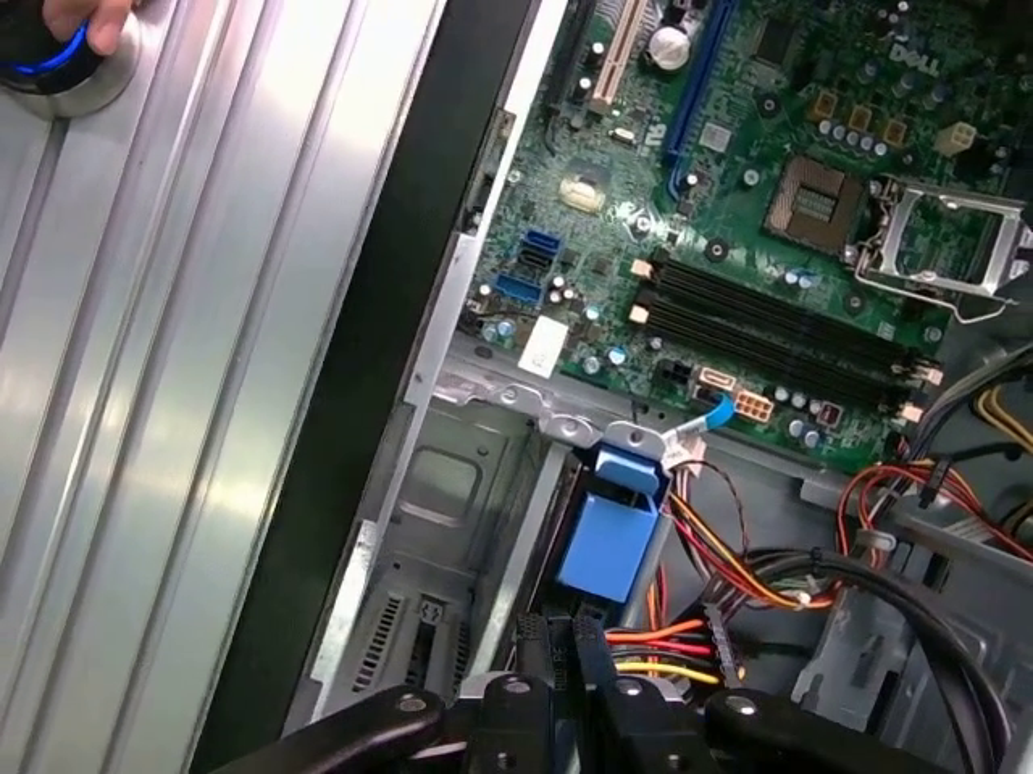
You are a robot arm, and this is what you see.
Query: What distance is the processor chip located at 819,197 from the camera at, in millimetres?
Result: approx. 320 mm
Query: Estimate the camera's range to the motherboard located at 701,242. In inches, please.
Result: approx. 12.6 in
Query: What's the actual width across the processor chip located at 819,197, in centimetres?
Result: approx. 4.1 cm
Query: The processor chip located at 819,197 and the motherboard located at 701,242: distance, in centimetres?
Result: approx. 6.4 cm
